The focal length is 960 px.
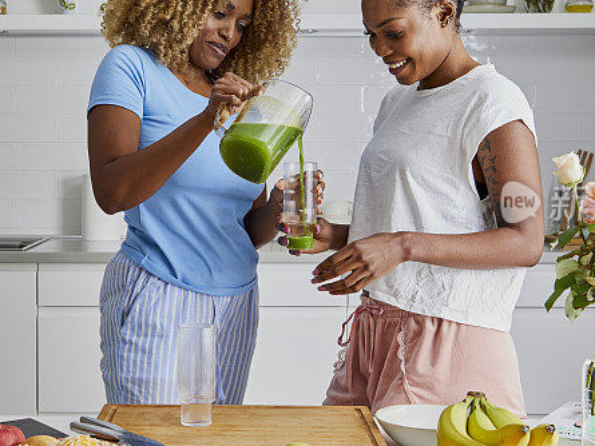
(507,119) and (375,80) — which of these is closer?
(507,119)

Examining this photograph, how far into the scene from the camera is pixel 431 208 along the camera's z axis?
5.80 feet

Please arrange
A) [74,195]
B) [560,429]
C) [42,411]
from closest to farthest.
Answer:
[560,429] < [42,411] < [74,195]

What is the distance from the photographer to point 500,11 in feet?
12.4

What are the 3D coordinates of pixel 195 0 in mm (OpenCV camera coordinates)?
(-210, -461, 1969)

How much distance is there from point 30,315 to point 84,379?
293 mm

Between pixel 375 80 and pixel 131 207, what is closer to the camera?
pixel 131 207

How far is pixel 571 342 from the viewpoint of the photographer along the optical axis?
3399mm

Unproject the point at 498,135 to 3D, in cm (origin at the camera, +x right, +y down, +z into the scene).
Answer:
(35, -15, 168)

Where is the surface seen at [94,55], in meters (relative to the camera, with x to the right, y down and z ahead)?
(-0.84, -0.70, 3.93)

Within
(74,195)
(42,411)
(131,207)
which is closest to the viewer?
(131,207)

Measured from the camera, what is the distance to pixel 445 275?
1.74 meters

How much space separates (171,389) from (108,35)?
0.78m

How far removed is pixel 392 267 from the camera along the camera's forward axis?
1645 mm

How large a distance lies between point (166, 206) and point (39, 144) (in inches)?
84.3

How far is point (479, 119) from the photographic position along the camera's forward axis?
1.70 metres

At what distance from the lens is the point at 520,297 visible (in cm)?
338

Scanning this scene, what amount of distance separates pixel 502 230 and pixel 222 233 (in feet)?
2.00

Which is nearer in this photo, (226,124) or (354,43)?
(226,124)

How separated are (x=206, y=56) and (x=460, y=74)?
547 millimetres

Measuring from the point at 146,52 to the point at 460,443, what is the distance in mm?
1081

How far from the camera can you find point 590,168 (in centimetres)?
401

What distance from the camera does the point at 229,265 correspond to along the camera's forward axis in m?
2.02
